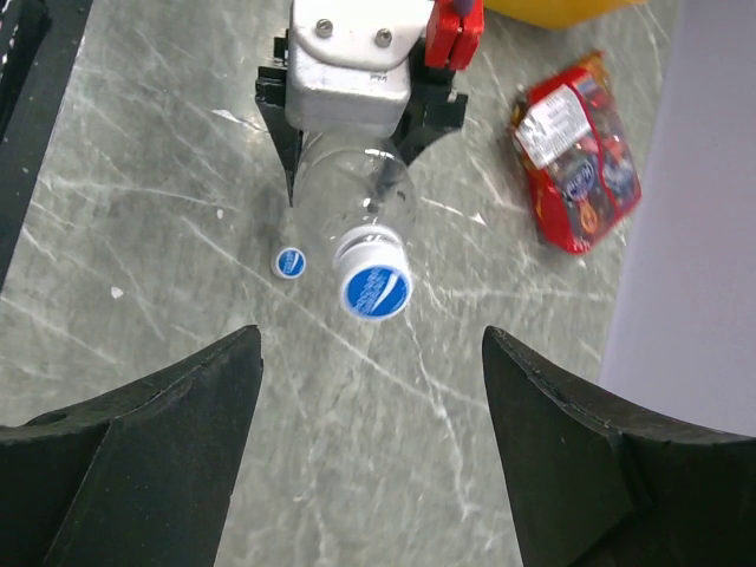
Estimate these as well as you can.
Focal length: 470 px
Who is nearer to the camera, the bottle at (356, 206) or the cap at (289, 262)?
bottle
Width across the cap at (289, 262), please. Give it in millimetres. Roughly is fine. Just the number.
30
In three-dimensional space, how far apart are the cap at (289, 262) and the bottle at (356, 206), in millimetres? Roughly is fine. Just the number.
243
